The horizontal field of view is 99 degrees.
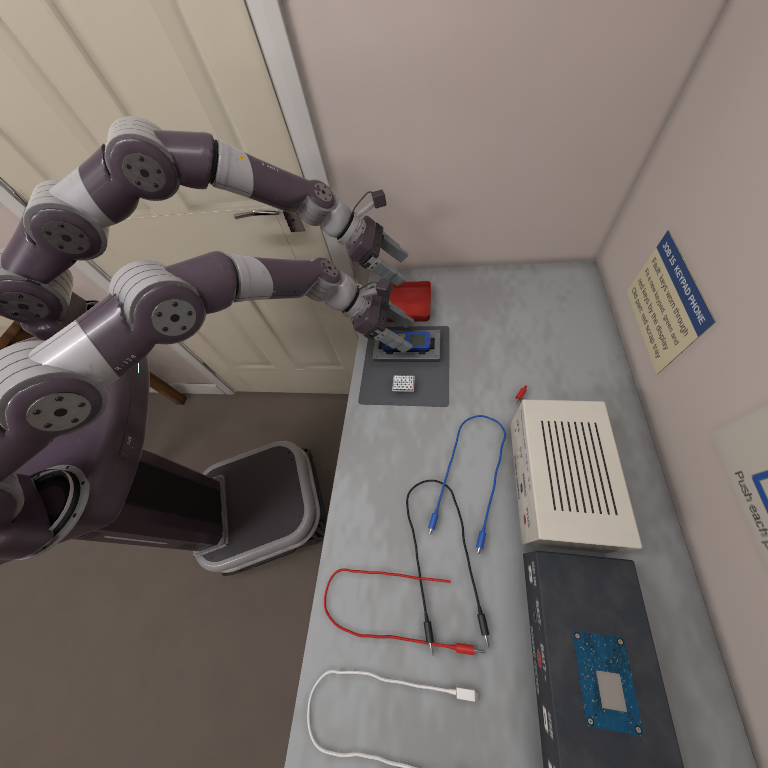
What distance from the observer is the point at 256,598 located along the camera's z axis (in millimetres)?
1270

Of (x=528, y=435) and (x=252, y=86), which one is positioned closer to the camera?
(x=528, y=435)

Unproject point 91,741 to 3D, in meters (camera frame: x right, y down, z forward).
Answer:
(-1.009, 1.234, 1.122)

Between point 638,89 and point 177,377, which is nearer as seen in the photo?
point 638,89

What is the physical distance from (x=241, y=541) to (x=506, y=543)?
970mm

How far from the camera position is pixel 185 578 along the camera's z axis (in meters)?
1.342

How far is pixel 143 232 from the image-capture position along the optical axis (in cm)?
91.8

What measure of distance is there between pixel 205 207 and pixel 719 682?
1.311 meters

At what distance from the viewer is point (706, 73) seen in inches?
19.70

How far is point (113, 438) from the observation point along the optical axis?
0.529 metres

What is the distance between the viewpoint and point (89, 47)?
0.589 m

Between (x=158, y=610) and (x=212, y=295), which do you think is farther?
(x=158, y=610)

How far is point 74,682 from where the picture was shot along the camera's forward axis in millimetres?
1215

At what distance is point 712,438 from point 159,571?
1827 mm

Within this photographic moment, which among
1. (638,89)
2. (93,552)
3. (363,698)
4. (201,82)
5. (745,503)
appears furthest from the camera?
(93,552)

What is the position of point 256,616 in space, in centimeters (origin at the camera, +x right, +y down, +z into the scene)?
(-48.6, 88.6, 124.0)

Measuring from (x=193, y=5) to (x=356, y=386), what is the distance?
69.7 cm

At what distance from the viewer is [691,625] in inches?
18.43

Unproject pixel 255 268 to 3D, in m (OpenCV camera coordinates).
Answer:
(-0.192, -0.172, 0.486)

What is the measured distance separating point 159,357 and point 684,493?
186.4cm

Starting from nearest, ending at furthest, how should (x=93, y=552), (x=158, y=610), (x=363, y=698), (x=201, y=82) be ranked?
(x=363, y=698) < (x=201, y=82) < (x=158, y=610) < (x=93, y=552)

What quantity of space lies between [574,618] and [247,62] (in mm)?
1018

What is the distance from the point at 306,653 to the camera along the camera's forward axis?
20.24 inches
